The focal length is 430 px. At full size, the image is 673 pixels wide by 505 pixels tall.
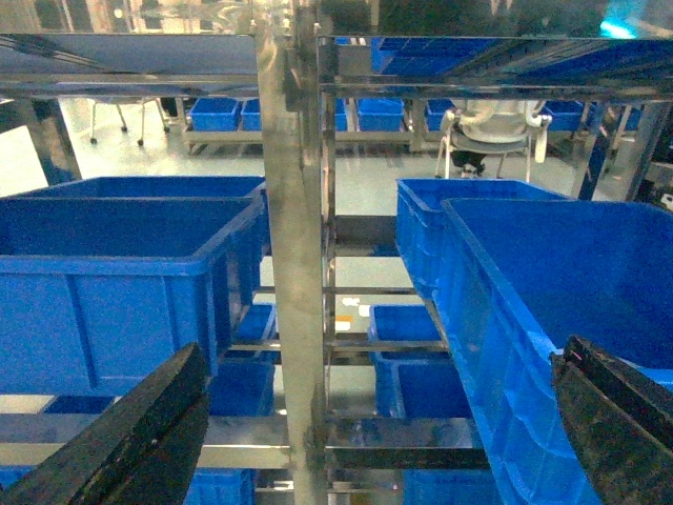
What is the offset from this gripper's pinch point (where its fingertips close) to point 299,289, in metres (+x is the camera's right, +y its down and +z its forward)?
(-0.044, 0.000, 0.230)

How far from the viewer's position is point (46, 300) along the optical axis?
0.444 metres

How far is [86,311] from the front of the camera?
45.1 cm

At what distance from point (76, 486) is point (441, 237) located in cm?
66.0

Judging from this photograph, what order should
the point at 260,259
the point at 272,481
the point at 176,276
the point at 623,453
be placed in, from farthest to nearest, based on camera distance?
1. the point at 272,481
2. the point at 260,259
3. the point at 176,276
4. the point at 623,453

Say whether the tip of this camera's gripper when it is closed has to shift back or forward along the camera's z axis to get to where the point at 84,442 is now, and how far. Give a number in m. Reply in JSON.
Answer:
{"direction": "back", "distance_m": 0.032}

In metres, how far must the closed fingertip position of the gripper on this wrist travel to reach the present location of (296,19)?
0.213

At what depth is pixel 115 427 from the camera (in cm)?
7.1

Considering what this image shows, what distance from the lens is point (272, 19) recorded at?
9.35 inches

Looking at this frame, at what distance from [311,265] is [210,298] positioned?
0.683 ft

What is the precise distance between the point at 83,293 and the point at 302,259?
274mm

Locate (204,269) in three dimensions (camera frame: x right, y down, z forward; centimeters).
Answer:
(-14.5, 0.9, 43.9)

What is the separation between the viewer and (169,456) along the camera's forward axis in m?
0.083

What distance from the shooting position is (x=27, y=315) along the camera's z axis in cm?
45.2

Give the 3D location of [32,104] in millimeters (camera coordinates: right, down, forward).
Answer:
(-709, -355, 965)

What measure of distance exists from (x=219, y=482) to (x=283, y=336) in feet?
1.594

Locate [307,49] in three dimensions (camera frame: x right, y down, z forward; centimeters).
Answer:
(-2.2, -12.2, 24.6)

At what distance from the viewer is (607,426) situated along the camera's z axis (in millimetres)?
86

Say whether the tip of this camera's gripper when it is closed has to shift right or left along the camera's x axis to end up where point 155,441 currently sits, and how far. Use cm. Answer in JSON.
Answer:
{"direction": "left", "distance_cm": 4.3}

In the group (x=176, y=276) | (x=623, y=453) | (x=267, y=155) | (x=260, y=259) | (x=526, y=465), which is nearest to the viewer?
(x=623, y=453)

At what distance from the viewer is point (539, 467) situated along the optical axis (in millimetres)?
325

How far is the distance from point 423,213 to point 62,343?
53.5cm

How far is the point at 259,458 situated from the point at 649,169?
1.041m

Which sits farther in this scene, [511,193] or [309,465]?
[511,193]

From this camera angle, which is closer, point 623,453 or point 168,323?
point 623,453

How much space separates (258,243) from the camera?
0.738 m

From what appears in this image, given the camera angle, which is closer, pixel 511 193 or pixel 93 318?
pixel 93 318
